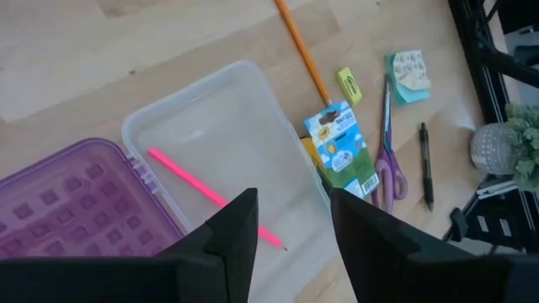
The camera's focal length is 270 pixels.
Q1. To get farther from the yellow eraser near (345, 77), which way should the gripper slide sideways in the camera's view, left or right?
A1. Left

Q2. If I nudge the orange pencil near (289, 22) away from the pink pencil near (162, 158), which way does it travel in the photo, right or left?
A2. Right

Q3. If the photo were flipped upside down, which of the yellow eraser near (345, 77) or the pink pencil near (162, 158) would end up nearer the top edge?
A3. The pink pencil

Q4. Which would survive longer if the image were gradually cropped from the left: the yellow eraser near (345, 77) or the pink pencil near (162, 158)?
A4. The yellow eraser

Q5. To touch the pink pencil near (162, 158), would the camera have to travel farther than the yellow eraser near (345, 77) is from it?
A5. No

